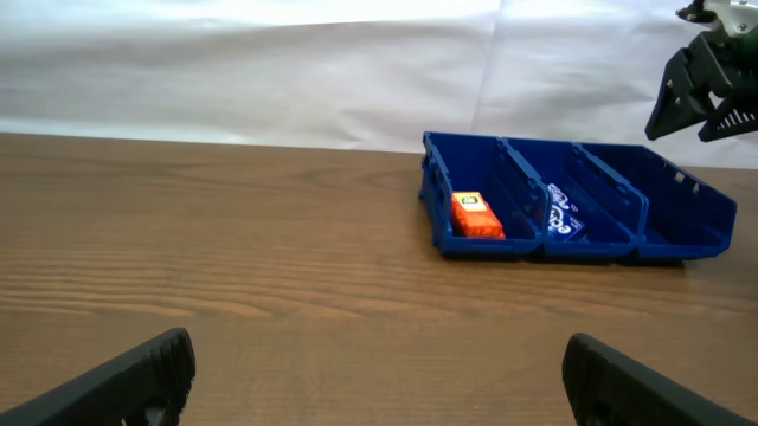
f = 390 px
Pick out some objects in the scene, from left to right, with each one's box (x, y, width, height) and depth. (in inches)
blue plastic bin: [419, 133, 128, 124]; 19.3 in
orange box: [451, 192, 55, 48]; 15.1 in
blue plastic bin: [505, 138, 142, 121]; 16.2 in
blue snack package: [547, 183, 31, 30]; 17.6 in
blue snack package: [548, 204, 37, 37]; 16.1 in
blue plastic bin: [582, 143, 155, 117]; 16.6 in

